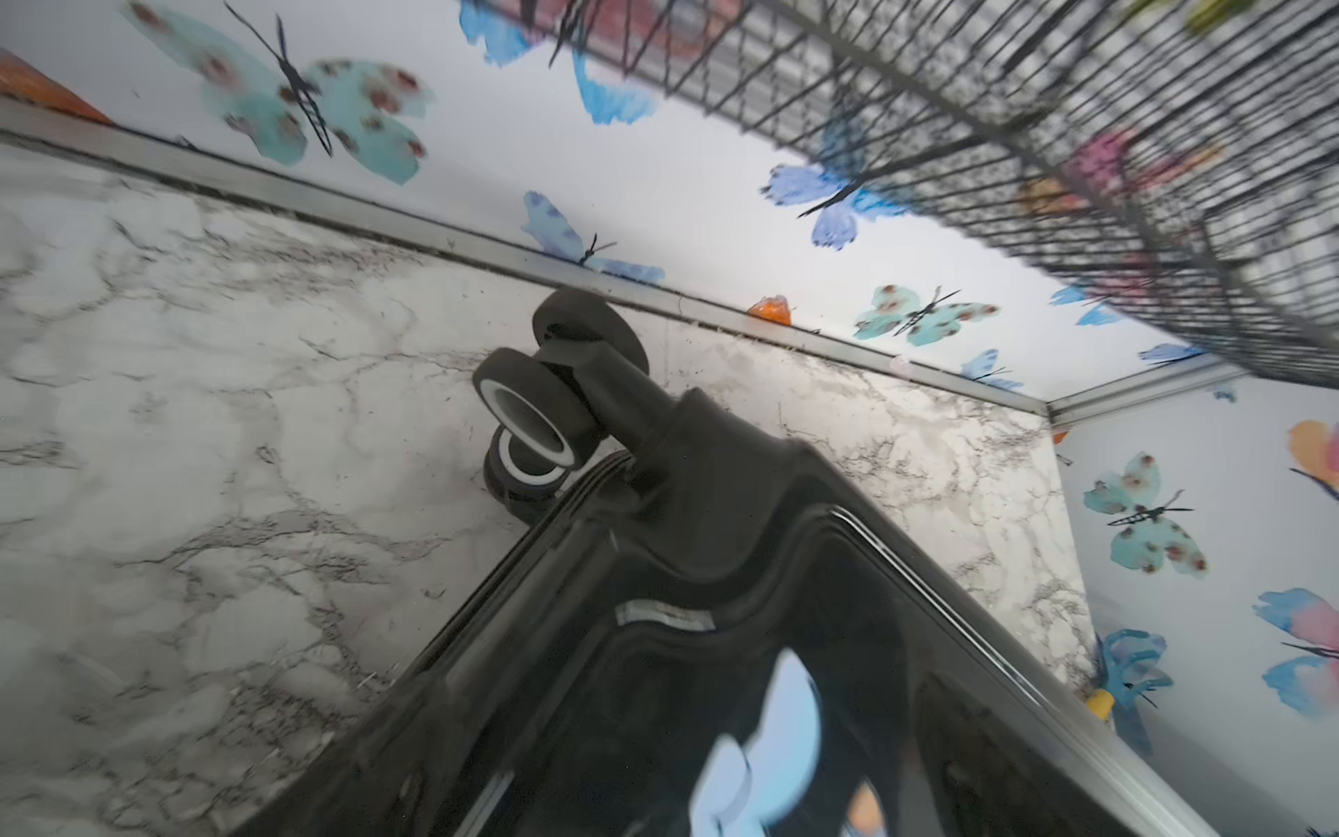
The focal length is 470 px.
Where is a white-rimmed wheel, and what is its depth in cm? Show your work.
Position in the image: (527, 396)
Opposite edges: (488, 356), (587, 459)
Span in pixels = √((587 − 488)² + (459 − 356)²) = 143 px
True span ≈ 4.9 cm
Distance = focal length × true span / span in pixels = 470 × 4.9 / 143 = 16.1 cm
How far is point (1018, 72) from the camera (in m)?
0.275
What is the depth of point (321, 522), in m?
0.283
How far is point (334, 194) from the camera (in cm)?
33.5
